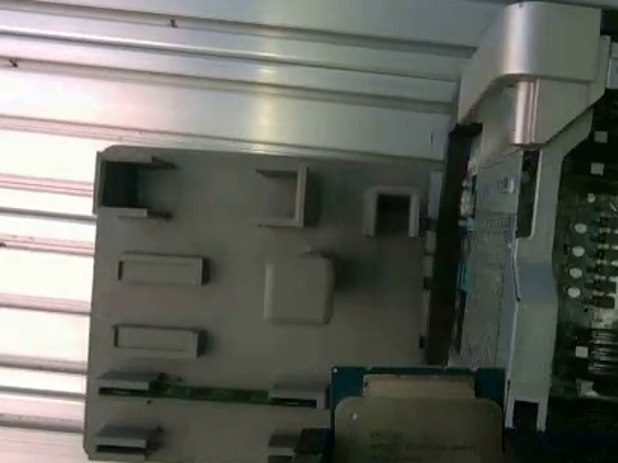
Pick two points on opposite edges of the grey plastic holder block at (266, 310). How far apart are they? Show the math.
True size ~ 21.8 cm
Opposite edges: (92, 302), (423, 319)
Size in the image = sqrt((423 - 92)**2 + (319 - 302)**2) = 331 px
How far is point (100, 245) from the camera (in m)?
0.39
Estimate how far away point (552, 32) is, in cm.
23.6
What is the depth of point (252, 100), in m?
0.40
